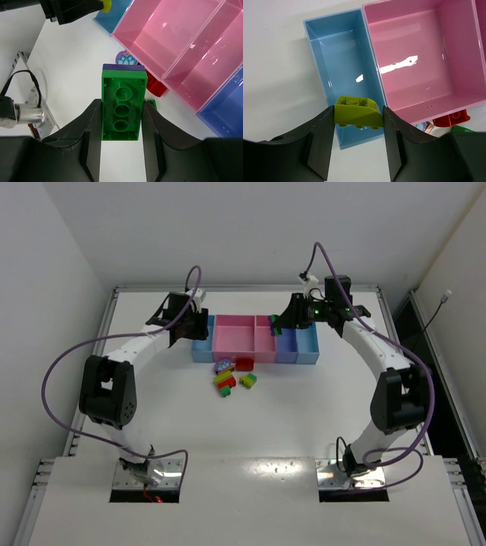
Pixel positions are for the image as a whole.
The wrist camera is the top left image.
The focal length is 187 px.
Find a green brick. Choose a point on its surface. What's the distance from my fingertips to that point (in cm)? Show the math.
Where the fingertips would meet: pixel (121, 105), depth ≈ 14.9 cm
Green brick: pixel (122, 100), depth ≈ 13.2 cm
Ahead = object depth - fingertip depth = 13.2 - 14.9 = -1.7 cm
Right of the fingertips ≈ 0.1 cm
Down from the fingertips ≈ -0.6 cm
Straight-line distance = √(ahead² + right² + down²) = √((-1.7)² + 0.1² + (-0.6)²) = 1.8 cm
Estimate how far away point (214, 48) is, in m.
0.319
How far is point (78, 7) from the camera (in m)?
0.316
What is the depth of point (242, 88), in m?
0.285
